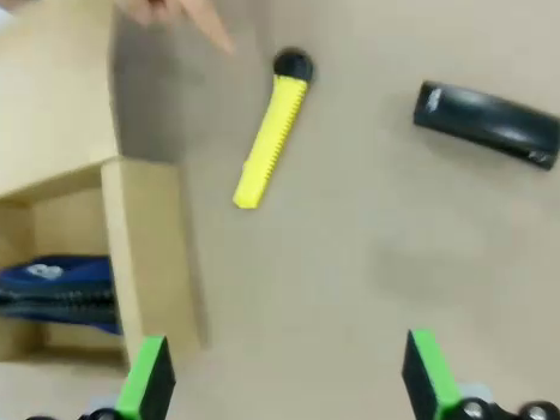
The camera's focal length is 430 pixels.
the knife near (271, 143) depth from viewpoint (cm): 37
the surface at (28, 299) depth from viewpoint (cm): 35
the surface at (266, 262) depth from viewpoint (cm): 38
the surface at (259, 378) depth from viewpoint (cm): 38
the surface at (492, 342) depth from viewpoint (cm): 31
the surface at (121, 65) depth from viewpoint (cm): 44
